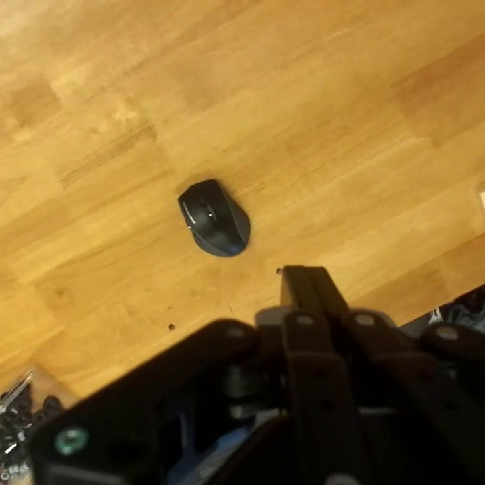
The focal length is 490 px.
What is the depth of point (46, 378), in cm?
66.0
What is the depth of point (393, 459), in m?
0.084
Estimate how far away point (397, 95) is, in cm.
60.2
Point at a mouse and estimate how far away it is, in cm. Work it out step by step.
Location: (215, 217)
Endpoints: (187, 189), (242, 251)
Apparent size = sqrt((242 - 187)^2 + (251 - 189)^2) = 83 px
Physical size: about 10.3 cm
Distance = focal length * physical size / apparent size = 490 * 10.3 / 83 = 60.8 cm
